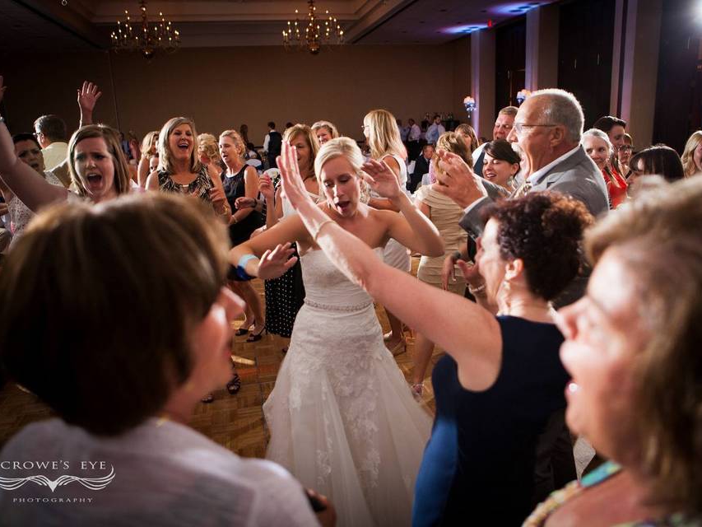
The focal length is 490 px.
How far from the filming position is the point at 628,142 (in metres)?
4.61

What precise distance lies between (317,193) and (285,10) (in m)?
9.70

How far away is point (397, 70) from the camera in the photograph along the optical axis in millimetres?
15618

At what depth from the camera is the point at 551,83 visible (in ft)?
33.4

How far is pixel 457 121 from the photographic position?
50.7 ft

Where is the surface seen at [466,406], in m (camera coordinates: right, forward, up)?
(0.23, 0.98, -0.29)

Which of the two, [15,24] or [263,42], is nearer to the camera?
[15,24]

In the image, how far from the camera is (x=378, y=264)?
3.67ft

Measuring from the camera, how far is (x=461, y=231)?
321cm

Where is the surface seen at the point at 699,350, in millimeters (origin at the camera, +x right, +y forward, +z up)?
(297, 411, -74)

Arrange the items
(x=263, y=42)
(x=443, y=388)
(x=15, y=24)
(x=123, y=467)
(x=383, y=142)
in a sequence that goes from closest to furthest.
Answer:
(x=123, y=467)
(x=443, y=388)
(x=383, y=142)
(x=15, y=24)
(x=263, y=42)

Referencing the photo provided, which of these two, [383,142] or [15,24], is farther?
[15,24]

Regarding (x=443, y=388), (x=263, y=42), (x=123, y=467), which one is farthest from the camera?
(x=263, y=42)

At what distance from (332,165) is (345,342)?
74 centimetres

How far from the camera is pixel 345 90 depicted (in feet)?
50.9

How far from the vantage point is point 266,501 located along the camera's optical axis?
56cm

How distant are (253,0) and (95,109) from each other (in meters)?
6.05

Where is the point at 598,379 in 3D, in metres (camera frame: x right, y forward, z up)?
(0.26, 0.50, -0.12)

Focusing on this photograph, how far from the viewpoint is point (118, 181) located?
2.26 metres

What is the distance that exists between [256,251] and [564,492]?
59.8 inches

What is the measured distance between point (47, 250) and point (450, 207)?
2.78 meters

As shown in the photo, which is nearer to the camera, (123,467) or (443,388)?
(123,467)

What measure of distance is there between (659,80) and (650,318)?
27.6 feet
